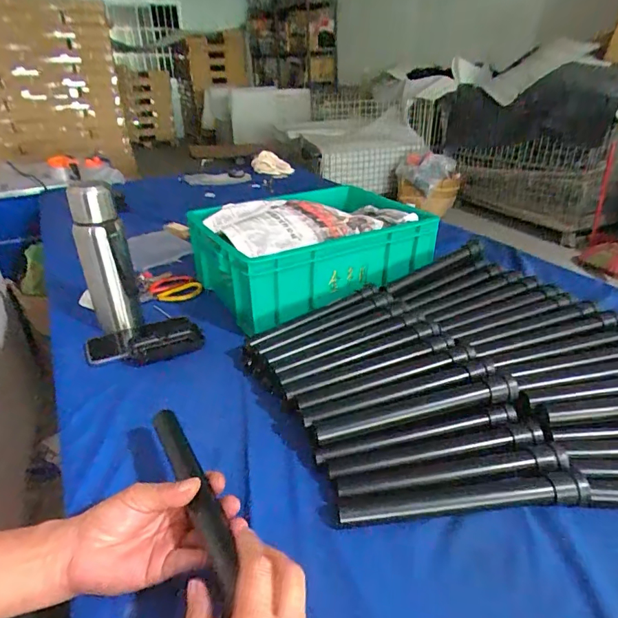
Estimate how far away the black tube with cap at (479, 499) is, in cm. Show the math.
Edges: (338, 508), (589, 486)
Physical span ≈ 25.0 cm
Apparent span = √((589 − 338)² + (508 − 486)²) = 252 px
Focal length ≈ 440 px
Distance = focal length × physical span ÷ apparent span = 440 × 25.0 ÷ 252 = 43.7 cm
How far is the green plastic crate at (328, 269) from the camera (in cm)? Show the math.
Edges: (194, 267), (439, 226)
Physical span ≈ 47.2 cm
Apparent span = √((439 − 194)² + (267 − 226)²) = 248 px
Distance = focal length × physical span ÷ apparent span = 440 × 47.2 ÷ 248 = 83.7 cm
